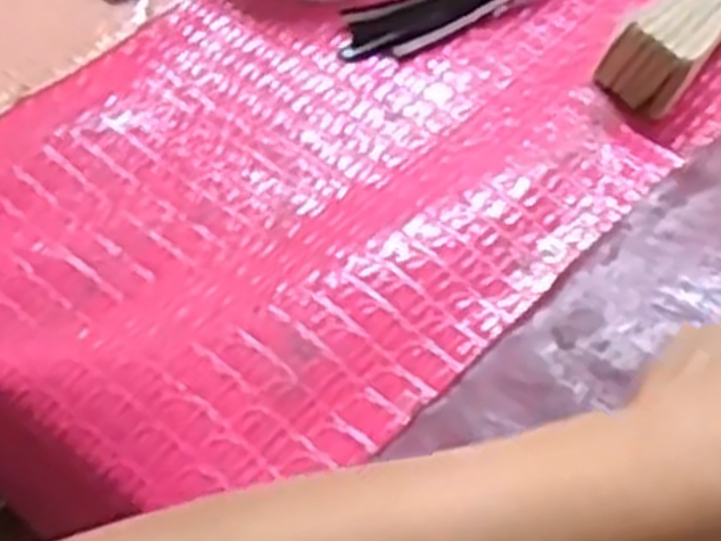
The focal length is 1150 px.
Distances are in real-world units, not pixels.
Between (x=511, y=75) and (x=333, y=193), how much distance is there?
0.12 m

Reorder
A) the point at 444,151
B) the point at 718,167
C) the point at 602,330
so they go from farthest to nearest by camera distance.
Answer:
the point at 444,151, the point at 718,167, the point at 602,330

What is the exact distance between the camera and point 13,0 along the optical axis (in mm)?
656

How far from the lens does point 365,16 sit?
0.62 m

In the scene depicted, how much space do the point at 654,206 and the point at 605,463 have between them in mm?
211

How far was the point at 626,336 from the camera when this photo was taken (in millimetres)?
457

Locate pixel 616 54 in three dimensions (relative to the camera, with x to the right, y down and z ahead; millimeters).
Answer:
(128, -108, 564)

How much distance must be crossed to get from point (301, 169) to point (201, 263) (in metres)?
0.07

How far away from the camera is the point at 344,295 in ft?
1.65

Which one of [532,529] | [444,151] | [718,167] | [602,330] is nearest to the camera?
[532,529]

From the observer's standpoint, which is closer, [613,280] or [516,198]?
[613,280]

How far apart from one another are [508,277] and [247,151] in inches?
6.01

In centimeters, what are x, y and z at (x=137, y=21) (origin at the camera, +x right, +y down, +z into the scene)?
(-12.3, -13.9, 64.7)

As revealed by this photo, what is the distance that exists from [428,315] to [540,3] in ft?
0.73

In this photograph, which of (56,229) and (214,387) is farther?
(56,229)

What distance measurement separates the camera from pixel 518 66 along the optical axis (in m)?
0.60

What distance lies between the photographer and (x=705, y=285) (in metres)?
0.47

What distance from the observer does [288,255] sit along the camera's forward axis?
1.730 feet

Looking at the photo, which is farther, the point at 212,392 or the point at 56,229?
the point at 56,229

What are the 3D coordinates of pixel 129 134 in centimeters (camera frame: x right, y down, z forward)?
(-11.5, -6.9, 59.2)

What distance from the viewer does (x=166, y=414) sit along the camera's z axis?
0.48m

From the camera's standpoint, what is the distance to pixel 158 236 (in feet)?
1.79

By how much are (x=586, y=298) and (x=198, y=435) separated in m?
0.16
